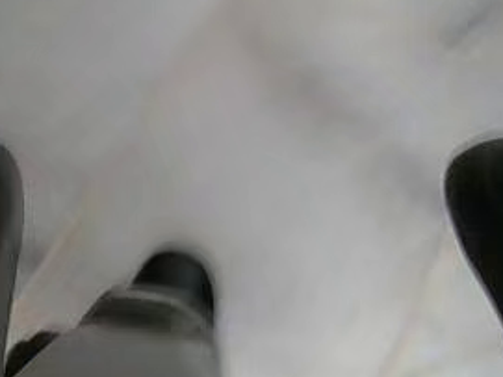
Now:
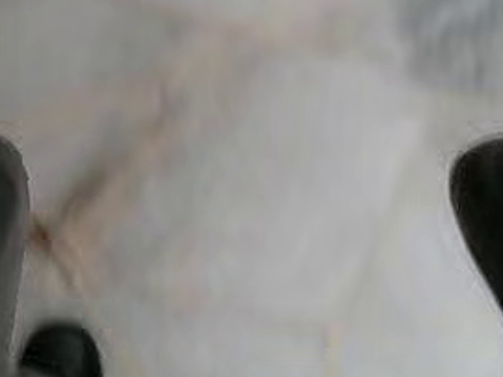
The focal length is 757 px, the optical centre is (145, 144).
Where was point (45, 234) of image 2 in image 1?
out of view
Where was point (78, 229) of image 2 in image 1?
out of view
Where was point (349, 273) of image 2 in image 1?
[120, 129]
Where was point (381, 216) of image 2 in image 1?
[162, 77]
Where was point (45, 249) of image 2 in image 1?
out of view
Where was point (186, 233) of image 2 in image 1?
out of view
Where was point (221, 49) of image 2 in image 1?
out of view
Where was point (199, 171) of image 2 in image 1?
out of view
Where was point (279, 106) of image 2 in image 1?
out of view
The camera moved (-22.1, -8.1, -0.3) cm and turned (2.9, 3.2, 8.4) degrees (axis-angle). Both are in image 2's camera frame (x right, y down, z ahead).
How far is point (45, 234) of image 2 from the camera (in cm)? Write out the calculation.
Same point in image 1: out of view, so can't triangulate
Depth ≈ 62.1 cm
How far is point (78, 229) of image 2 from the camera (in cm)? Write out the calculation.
Same point in image 1: out of view, so can't triangulate
Depth ≈ 62.2 cm
